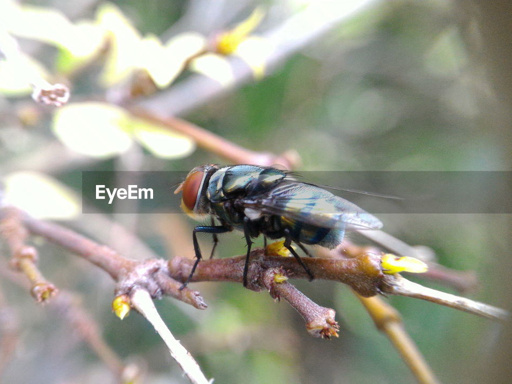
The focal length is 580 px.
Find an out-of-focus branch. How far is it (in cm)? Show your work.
Pixel: (220, 143)
Endpoints: (130, 110), (298, 166)
Size in pixels = √((298 - 130)² + (166 - 110)²) = 177 px
Physical size ≈ 1.1 cm
Depth = focal length · physical size / size in pixels = 580 · 1.1 / 177 = 3.6 cm
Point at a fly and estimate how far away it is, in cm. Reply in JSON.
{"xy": [267, 209], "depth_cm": 2.7}
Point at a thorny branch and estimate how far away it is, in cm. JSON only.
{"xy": [180, 269], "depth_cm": 2.3}
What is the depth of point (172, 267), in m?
0.023
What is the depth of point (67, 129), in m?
0.035
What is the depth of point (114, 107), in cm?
3.7
